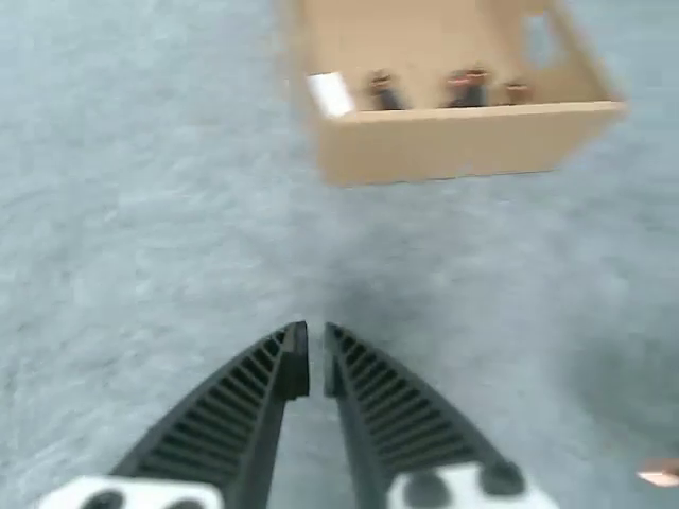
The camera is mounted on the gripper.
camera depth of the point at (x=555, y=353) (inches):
11.5
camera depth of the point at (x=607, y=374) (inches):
11.5
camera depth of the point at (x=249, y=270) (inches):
11.0
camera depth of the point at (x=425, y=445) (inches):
3.3
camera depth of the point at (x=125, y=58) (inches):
12.9
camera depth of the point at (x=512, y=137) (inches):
11.8
